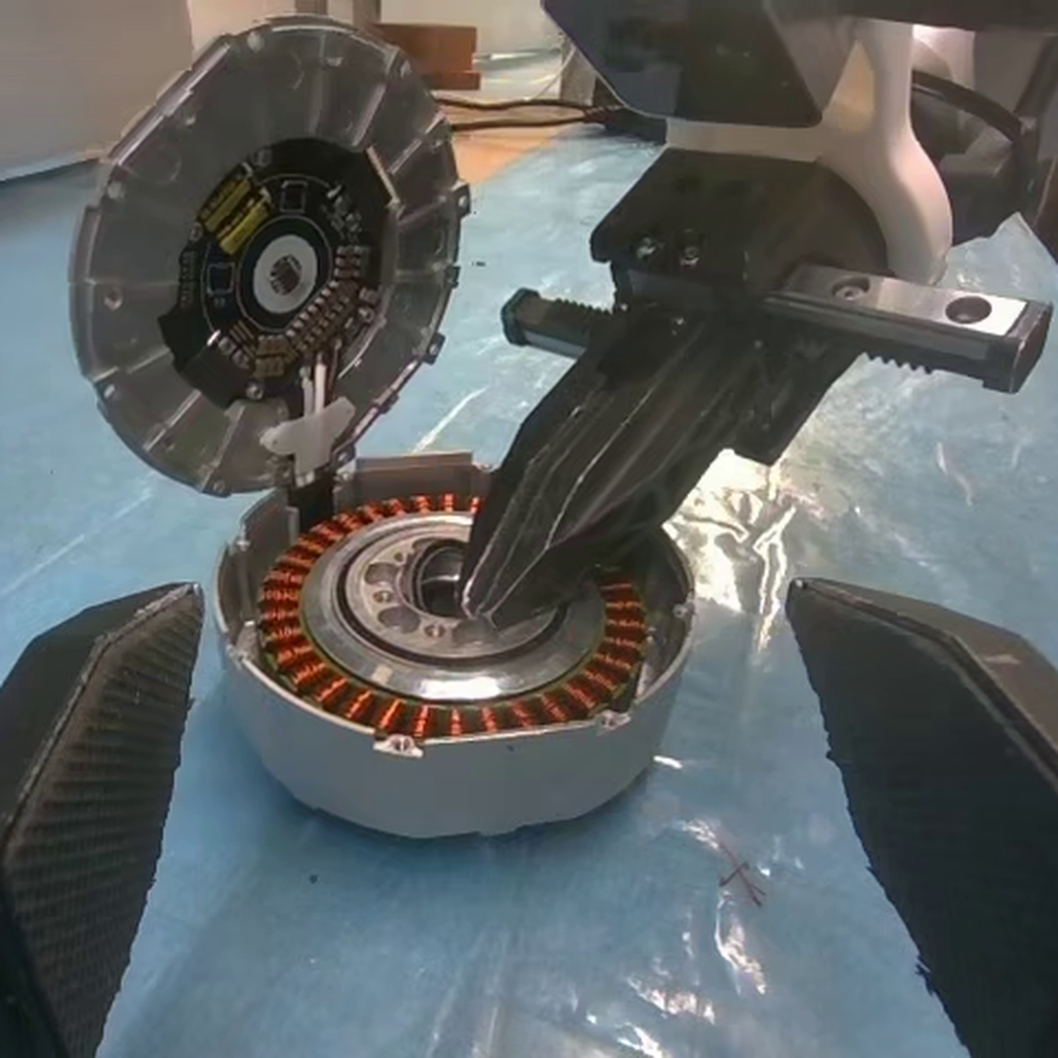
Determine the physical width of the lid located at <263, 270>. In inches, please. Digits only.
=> 3.2
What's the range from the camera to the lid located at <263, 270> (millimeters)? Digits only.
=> 153
